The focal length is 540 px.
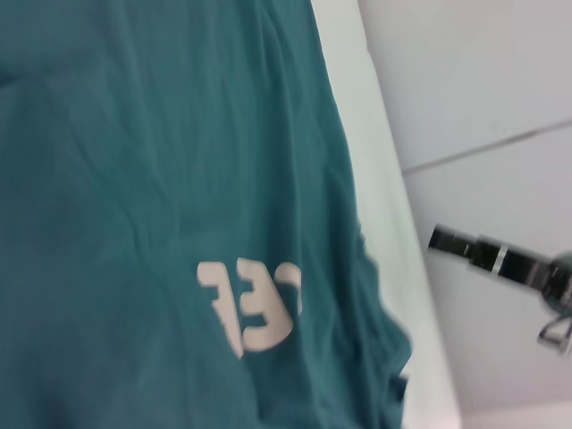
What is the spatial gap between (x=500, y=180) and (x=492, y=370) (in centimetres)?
29.1

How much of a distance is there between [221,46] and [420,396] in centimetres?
44.6

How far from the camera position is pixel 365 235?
57.4 cm

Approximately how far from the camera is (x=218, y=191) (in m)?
0.317

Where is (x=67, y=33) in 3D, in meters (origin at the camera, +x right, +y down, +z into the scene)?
(-0.091, -0.079, 0.236)

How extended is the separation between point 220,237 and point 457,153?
64.3 centimetres

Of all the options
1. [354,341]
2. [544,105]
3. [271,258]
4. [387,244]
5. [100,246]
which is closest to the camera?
[100,246]

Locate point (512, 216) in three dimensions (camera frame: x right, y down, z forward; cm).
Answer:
(35.0, -0.2, 82.6)

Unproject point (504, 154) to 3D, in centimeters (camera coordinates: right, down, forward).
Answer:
(33.8, -9.6, 82.7)

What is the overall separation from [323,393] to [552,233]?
60.5 cm

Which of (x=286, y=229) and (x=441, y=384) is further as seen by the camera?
(x=441, y=384)

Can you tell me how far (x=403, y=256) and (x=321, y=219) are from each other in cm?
30.4

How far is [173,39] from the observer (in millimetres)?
317

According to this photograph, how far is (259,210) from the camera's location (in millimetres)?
357

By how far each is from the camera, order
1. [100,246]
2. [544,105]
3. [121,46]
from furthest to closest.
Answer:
[544,105]
[121,46]
[100,246]

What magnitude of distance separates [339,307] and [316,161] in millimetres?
132

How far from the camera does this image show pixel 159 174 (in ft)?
0.852

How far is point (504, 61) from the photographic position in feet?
2.692

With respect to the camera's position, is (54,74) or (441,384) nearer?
(54,74)

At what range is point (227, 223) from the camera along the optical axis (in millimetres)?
316

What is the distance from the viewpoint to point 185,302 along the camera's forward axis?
9.81 inches

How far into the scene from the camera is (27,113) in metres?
0.188

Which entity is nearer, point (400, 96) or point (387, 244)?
point (387, 244)
